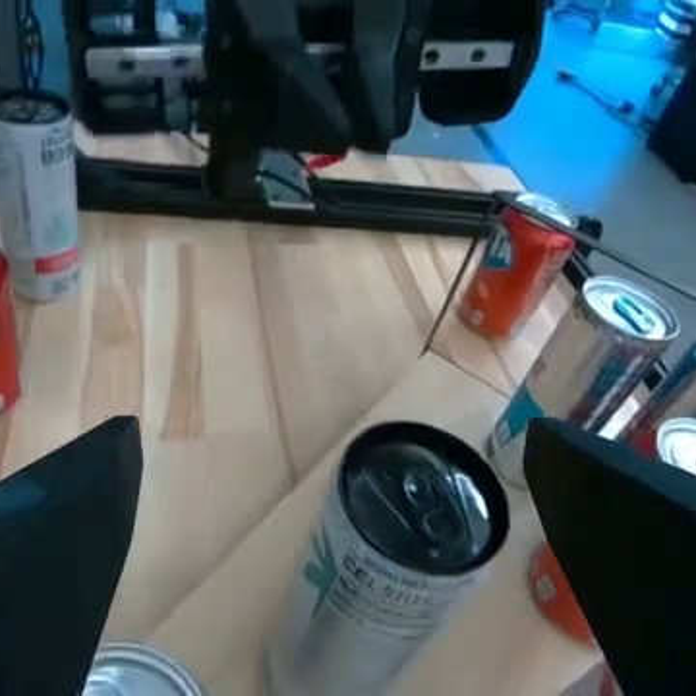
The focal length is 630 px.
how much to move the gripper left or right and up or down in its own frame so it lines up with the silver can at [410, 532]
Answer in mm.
25 right, 60 down

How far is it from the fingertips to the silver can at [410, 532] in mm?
86

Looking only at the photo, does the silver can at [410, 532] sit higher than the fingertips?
no

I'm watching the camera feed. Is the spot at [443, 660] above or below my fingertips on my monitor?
below

